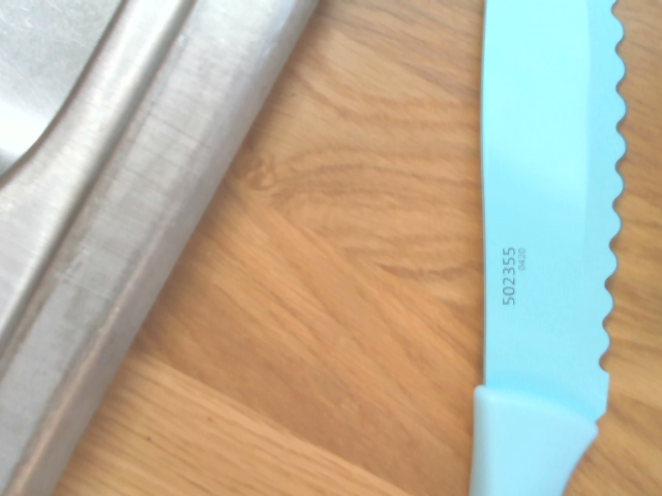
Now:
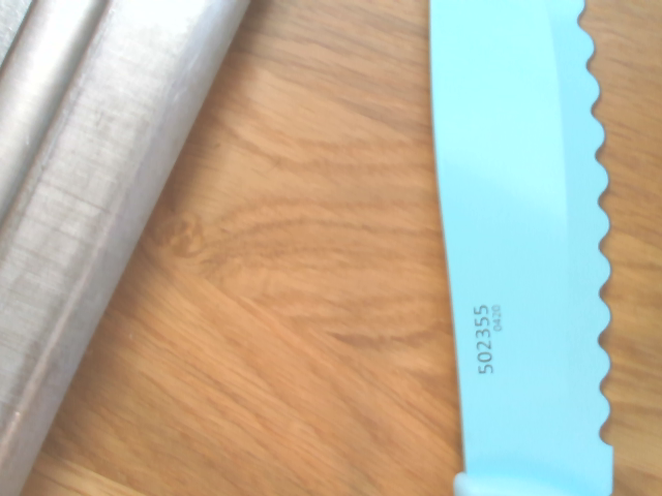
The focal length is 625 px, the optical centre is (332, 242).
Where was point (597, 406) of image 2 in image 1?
[598, 338]
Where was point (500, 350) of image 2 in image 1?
[522, 286]
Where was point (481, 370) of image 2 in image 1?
[505, 301]
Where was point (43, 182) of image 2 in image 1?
[152, 115]
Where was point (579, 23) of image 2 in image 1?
[612, 11]
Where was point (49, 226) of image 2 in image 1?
[154, 153]
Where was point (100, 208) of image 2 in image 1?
[198, 141]
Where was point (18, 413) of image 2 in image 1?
[117, 309]
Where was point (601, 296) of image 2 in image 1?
[610, 247]
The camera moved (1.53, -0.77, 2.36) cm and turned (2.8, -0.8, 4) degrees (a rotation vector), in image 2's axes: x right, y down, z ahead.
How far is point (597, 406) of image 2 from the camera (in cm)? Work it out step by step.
Same point in image 1: (598, 338)
Lens distortion: small
With the camera's turn undone = (598, 338) rotated by (-2.8, 0.8, -4) degrees = (618, 351)
Parallax in y = 351 - 406 = -55 px
Pixels from centre = 351 - 242 = 109 px
Depth = (focal length × move down - pixels from centre × move ahead) / parallax = (625 × (-0.77) - 109 × 2.36) / (-55) = (-481.25 - 257.24) / (-55) = -738.49 / (-55) = 13.4 cm
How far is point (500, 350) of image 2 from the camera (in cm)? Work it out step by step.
Same point in image 1: (522, 286)
Lens distortion: small
With the camera's turn undone = (522, 286) rotated by (-2.8, 0.8, -4) degrees = (536, 303)
Parallax in y = 303 - 350 = -47 px
Pixels from centre = 303 - 242 = 61 px
Depth = (focal length × move down - pixels from centre × move ahead) / parallax = (625 × (-0.77) - 61 × 2.36) / (-47) = (-481.25 - 143.96) / (-47) = -625.21 / (-47) = 13.3 cm
